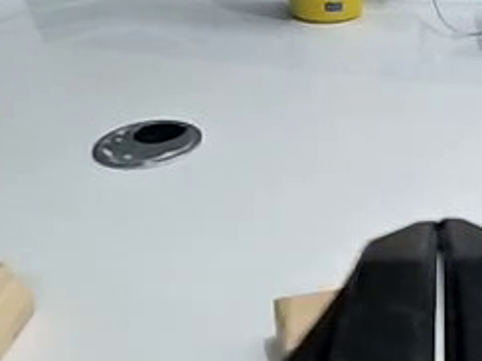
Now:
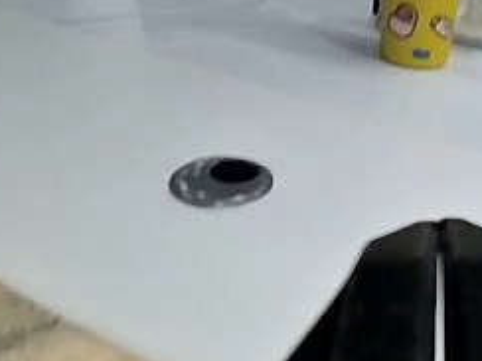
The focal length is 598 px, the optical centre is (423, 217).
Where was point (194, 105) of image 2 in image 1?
[105, 87]
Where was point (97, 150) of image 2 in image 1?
[8, 141]
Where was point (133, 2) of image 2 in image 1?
[22, 5]
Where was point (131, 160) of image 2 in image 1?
[46, 145]
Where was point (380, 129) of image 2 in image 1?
[303, 80]
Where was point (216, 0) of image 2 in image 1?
out of view
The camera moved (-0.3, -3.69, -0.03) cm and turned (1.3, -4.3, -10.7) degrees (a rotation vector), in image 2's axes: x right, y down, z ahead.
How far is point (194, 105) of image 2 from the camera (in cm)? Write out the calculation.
In image 1: (105, 87)
Lens distortion: small
Without the rotation = (105, 87) rotated by (-1.3, 4.3, 10.7) degrees = (189, 55)
Shift in y = 55 − 105 = -50 px
Pixels from centre = 55 − 217 = -162 px
Depth = (focal length × move down − pixels from centre × move ahead) / shift = (598 × (-3.69) − (-162) × (-0.03)) / (-50) = (-2206.62 − 4.86) / (-50) = -2211.48 / (-50) = 44.2 cm
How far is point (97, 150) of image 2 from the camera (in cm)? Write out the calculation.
In image 1: (8, 141)
Lens distortion: small
Without the rotation = (8, 141) rotated by (-1.3, 4.3, 10.7) degrees = (91, 90)
Shift in y = 90 − 150 = -60 px
Pixels from centre = 90 − 217 = -127 px
Depth = (focal length × move down − pixels from centre × move ahead) / shift = (598 × (-3.69) − (-127) × (-0.03)) / (-60) = (-2206.62 − 3.81) / (-60) = -2210.43 / (-60) = 36.8 cm
